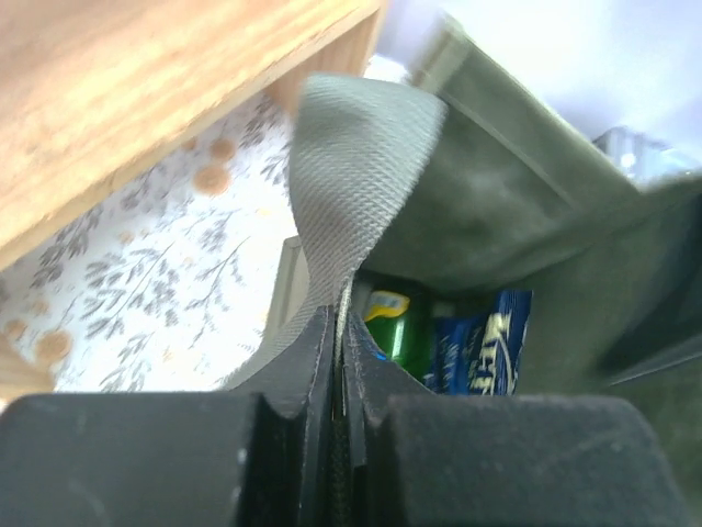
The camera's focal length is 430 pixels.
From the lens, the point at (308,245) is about 13.6 cm away.
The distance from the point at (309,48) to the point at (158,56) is 9.8 cm.
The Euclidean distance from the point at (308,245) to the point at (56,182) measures 16.8 cm.
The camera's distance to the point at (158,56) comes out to 25.9 cm.
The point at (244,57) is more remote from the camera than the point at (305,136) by 13.9 cm.
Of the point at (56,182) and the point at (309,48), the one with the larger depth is the point at (309,48).
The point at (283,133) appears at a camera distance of 50.9 cm.
